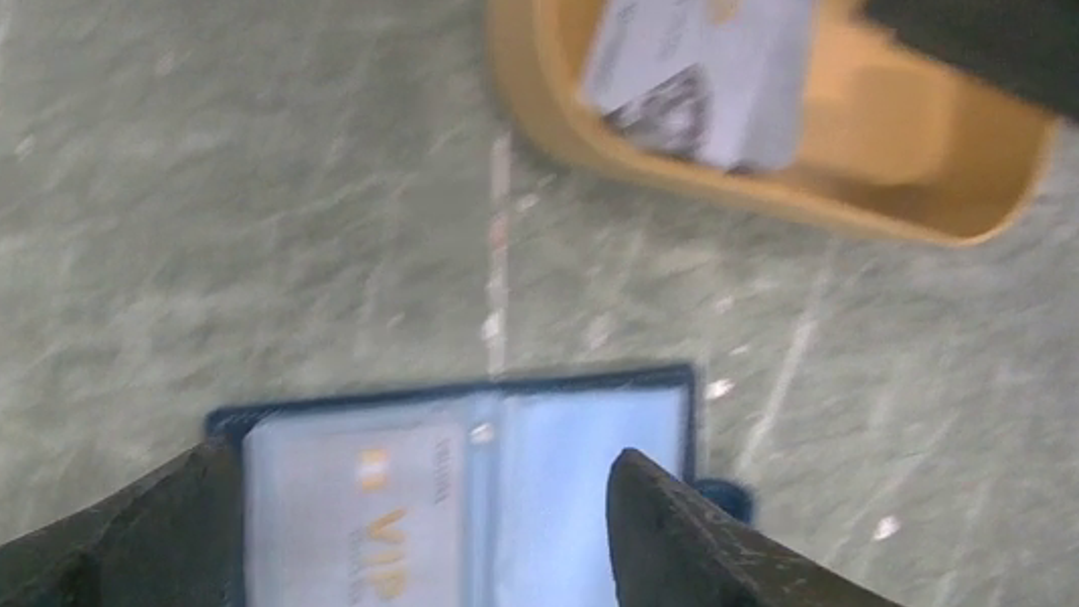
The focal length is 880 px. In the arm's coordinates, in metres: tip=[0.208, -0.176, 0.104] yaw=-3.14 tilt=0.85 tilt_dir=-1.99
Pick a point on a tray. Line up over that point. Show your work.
Tray: at (916, 168)
Spot straight below the gripper: (283, 375)
Offset right in the picture ≈ 0.223 m
Offset up in the picture ≈ 0.064 m
Picture right, in the arm's axes = (cos(yaw), sin(yaw)) = (cos(-3.14), sin(-3.14)) = (-1.000, -0.002)
Picture up, in the arm's axes = (-sin(yaw), cos(yaw)) = (0.002, -1.000)
Move = offset right × picture right + offset up × picture up = 0.223 × (-1.000, -0.002) + 0.064 × (0.002, -1.000) = (-0.223, -0.064) m
New position = tip + move = (0.208, -0.176) + (-0.223, -0.064) = (-0.015, -0.240) m
Length of the move = √((-0.223)² + (-0.064)²) = 0.232 m
Lined up before moving (within 0.02 m)? 0.232 ≥ 0.02, so no
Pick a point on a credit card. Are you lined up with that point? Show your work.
Credit card: at (367, 484)
Spot straight below the gripper: (283, 375)
Offset right in the picture ≈ 0.021 m
Offset up in the picture ≈ -0.030 m
Picture right, in the arm's axes = (cos(yaw), sin(yaw)) = (cos(-3.14), sin(-3.14)) = (-1.000, -0.002)
Picture up, in the arm's axes = (-sin(yaw), cos(yaw)) = (0.002, -1.000)
Move = offset right × picture right + offset up × picture up = 0.021 × (-1.000, -0.002) + (-0.030) × (0.002, -1.000) = (-0.021, 0.030) m
New position = tip + move = (0.208, -0.176) + (-0.021, 0.030) = (0.187, -0.146) m
Length of the move = √((-0.021)² + 0.030²) = 0.037 m
Lined up (within 0.02 m)? 0.037 ≥ 0.02, so no
